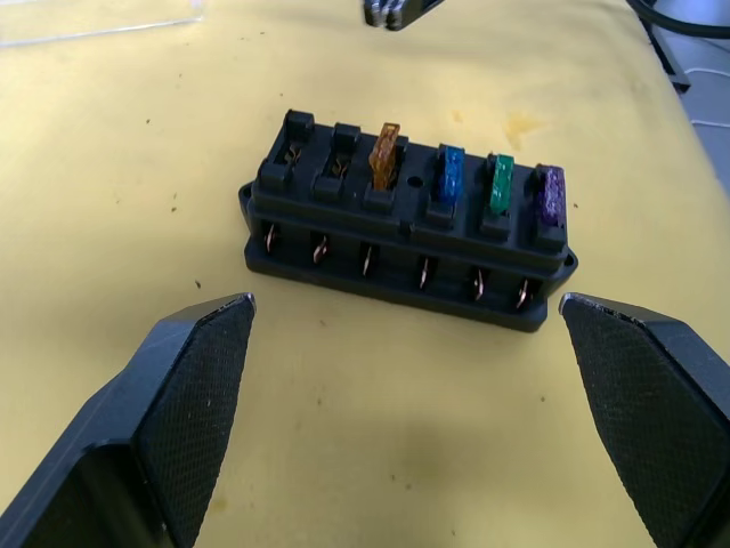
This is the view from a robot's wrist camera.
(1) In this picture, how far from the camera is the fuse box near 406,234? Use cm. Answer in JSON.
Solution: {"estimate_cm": 13.1}
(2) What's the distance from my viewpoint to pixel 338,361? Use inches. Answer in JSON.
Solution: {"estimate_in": 5.2}
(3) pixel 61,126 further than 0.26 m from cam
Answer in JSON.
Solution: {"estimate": false}
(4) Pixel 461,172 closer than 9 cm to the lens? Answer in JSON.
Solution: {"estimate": false}
